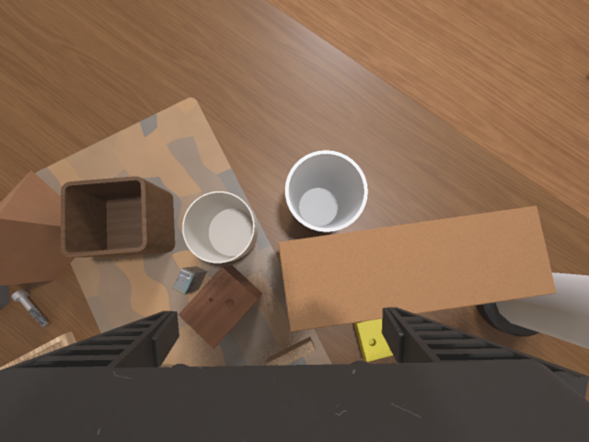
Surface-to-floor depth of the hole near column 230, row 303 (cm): 0.3
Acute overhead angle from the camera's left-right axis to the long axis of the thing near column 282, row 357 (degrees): 26
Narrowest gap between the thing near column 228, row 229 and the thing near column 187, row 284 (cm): 2.1
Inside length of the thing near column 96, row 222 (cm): 7.9
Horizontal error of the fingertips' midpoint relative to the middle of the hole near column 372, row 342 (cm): 12.1
